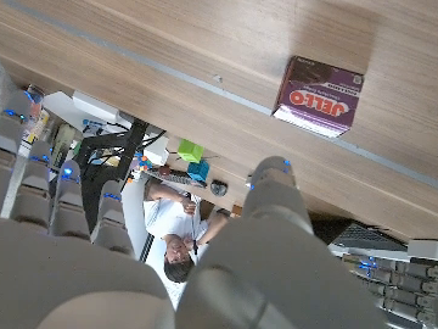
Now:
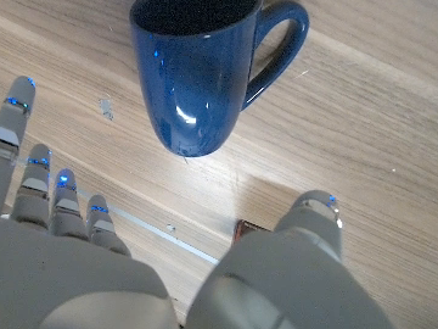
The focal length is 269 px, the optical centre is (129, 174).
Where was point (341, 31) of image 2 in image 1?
out of view
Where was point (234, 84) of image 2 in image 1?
out of view
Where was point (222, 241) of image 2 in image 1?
[271, 85]
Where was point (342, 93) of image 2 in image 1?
out of view
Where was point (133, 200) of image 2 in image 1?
[179, 53]
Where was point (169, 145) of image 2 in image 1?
out of view
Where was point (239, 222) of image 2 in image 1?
[291, 59]
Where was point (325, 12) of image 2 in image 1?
out of view
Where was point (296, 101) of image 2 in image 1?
out of view
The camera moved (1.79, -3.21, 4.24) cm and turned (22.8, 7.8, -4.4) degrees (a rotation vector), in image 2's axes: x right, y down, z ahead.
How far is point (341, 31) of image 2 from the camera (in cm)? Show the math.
Same point in image 1: out of view, so can't triangulate
Estimated depth: about 18.6 cm
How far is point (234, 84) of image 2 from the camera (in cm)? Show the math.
Same point in image 1: out of view, so can't triangulate
Estimated depth: about 17.8 cm
